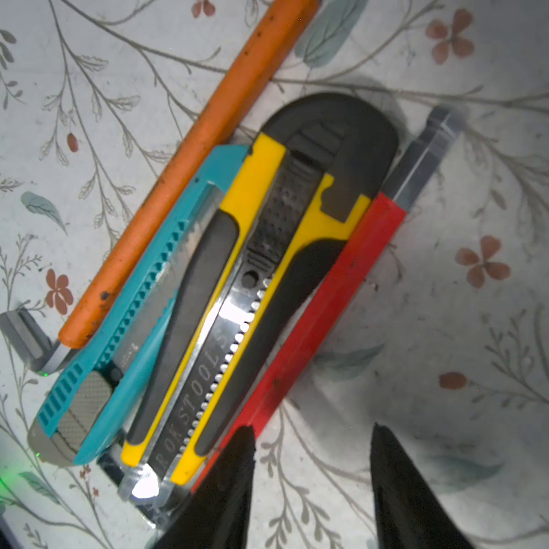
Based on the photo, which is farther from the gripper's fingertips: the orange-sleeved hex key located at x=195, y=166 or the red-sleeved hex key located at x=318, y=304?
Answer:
orange-sleeved hex key
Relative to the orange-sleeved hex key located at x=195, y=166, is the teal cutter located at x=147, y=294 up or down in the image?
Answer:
down
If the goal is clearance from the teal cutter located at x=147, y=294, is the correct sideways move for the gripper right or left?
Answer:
right
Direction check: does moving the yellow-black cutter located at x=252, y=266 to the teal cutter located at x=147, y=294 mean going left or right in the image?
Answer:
left
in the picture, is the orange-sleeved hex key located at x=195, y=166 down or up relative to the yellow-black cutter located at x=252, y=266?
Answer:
up
